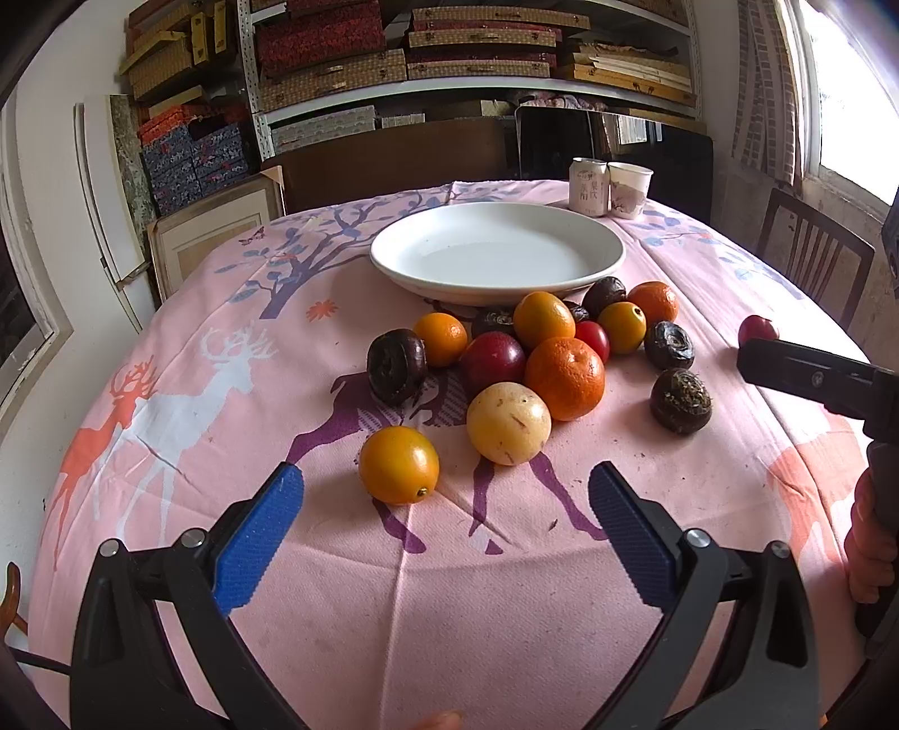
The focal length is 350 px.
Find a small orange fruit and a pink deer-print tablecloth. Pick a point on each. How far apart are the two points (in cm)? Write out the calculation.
Small orange fruit: at (398, 464), depth ≈ 14.3 cm
Pink deer-print tablecloth: at (185, 360), depth ≈ 26.3 cm
Offset across the image ≈ 23.4 cm
Depth offset = 26.3 - 14.3 = 12.0 cm
Total distance = √(offset across the image² + depth offset²) = √(23.4² + 12.0²) = 26.3 cm
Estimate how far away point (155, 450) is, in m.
0.185
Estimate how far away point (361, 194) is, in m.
1.099
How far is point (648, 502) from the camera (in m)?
0.077
